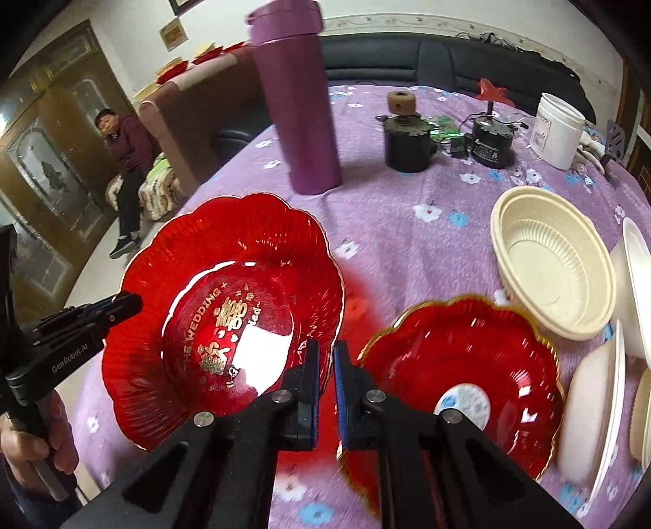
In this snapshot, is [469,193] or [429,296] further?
[469,193]

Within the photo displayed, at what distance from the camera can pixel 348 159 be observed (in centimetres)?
30.1

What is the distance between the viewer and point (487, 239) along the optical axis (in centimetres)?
19.9

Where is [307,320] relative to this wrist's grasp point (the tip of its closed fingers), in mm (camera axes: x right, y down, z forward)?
(-10, -10, 36)

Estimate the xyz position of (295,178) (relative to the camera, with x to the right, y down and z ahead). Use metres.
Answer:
(-0.029, -0.115, 0.264)

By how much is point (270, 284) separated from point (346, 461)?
0.14 meters

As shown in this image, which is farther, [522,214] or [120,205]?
[120,205]

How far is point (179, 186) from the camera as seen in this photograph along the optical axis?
1.24 meters

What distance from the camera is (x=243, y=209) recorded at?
0.19m

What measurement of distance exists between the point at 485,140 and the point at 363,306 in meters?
0.27

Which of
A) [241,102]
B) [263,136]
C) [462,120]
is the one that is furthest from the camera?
[241,102]

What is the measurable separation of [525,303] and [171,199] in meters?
1.70

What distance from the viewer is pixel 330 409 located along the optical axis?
0.16m

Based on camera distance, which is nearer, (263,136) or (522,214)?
(522,214)

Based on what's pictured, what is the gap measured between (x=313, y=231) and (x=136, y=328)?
0.590 feet

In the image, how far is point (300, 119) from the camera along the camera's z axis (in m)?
0.20

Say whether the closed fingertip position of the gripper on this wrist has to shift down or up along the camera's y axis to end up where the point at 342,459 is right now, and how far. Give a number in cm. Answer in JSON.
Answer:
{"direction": "down", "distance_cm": 6.8}

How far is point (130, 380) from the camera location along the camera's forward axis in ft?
0.49

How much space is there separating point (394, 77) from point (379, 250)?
1.28 meters

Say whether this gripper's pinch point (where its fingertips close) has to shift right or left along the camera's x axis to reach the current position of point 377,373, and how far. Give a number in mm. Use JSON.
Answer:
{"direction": "right", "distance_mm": 37}

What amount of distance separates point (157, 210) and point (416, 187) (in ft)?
6.20

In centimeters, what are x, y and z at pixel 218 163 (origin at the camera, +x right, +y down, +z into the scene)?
(-58.2, -66.3, 121.5)

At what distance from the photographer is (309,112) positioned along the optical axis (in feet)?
0.65

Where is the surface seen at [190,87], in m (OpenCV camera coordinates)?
(-0.632, -0.934, 0.810)

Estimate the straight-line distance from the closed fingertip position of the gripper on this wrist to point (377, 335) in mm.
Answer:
44

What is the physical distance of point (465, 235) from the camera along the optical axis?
20.7 cm

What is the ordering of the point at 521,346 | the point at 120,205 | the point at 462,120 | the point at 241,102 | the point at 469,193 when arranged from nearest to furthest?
1. the point at 521,346
2. the point at 469,193
3. the point at 462,120
4. the point at 241,102
5. the point at 120,205
